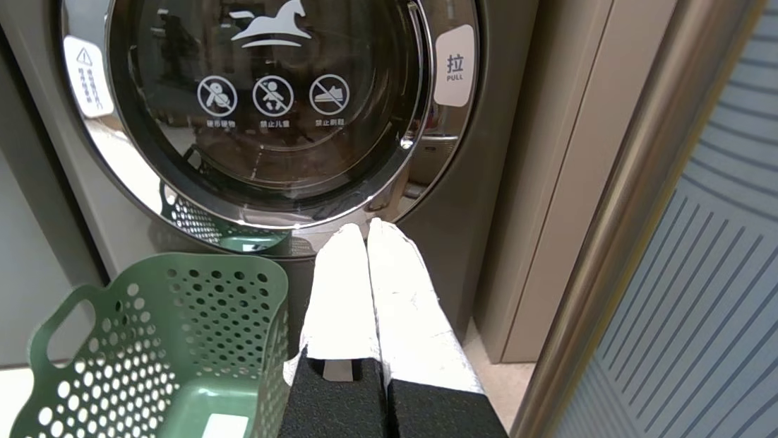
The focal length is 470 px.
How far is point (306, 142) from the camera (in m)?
0.648
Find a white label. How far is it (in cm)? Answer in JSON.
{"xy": [82, 51], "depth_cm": 56.7}
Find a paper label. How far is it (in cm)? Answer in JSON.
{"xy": [456, 43], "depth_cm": 56.6}
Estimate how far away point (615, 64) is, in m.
0.564
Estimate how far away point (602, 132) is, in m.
0.620
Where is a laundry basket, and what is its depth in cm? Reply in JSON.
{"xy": [148, 421], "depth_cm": 78.9}
